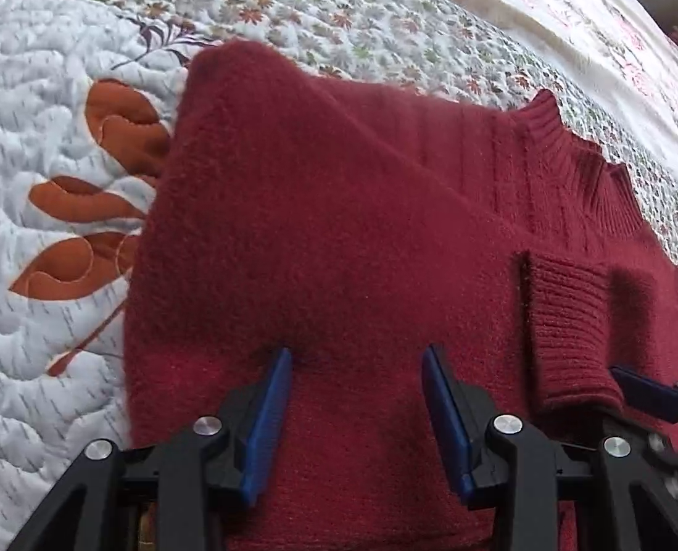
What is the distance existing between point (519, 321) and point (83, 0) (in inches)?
10.27

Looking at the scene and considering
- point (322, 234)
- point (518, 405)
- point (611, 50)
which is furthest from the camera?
point (611, 50)

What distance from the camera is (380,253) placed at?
5.16 inches

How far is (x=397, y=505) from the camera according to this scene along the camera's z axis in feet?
0.356

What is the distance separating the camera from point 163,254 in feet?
0.322

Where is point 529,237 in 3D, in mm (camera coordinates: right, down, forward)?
(98, -19, 177)

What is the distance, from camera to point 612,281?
6.68 inches

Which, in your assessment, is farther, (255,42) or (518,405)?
(518,405)

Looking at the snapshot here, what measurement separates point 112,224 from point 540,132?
0.808 ft

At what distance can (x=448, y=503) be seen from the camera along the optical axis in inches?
4.46

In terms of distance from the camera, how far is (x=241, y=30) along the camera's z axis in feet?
0.509

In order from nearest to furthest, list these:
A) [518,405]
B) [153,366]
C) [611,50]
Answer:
[153,366]
[518,405]
[611,50]

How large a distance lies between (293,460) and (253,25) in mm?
193

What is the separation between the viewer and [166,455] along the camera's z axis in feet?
0.215

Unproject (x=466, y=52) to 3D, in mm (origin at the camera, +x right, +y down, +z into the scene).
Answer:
(94, -166, 236)

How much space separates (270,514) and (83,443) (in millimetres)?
60

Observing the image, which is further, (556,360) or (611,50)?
(611,50)

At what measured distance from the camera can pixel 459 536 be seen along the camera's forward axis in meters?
0.112

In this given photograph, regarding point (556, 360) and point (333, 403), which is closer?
point (333, 403)

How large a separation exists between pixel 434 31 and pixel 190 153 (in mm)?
216

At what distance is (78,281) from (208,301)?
46mm

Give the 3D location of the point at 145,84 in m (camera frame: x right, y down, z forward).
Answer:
(-0.079, -0.076, 0.124)

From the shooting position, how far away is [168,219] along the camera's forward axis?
100mm
